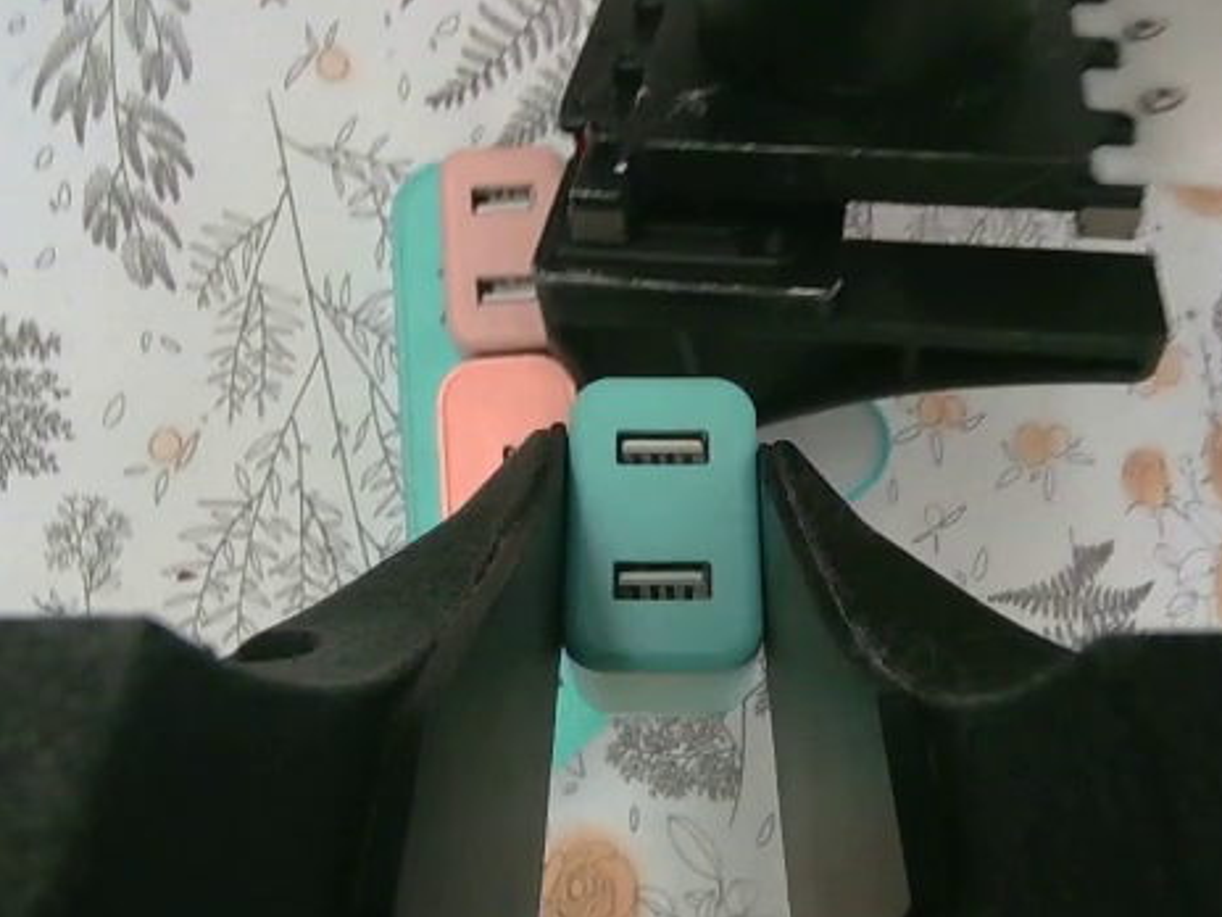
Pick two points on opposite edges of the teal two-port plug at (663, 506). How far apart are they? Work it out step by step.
Physical size ≈ 4.3 cm
Opposite edges: (663, 380), (663, 712)
Size in pixels = 712 - 380 = 332 px
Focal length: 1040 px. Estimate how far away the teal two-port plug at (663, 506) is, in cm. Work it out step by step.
Depth = focal length × physical size / size in pixels = 1040 × 4.3 / 332 = 13.5 cm
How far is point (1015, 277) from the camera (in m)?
0.168
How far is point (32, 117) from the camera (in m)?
0.252
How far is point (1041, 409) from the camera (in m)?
0.326
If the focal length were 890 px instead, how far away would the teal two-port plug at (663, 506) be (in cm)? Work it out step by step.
Depth = focal length × physical size / size in pixels = 890 × 4.3 / 332 = 11.5 cm
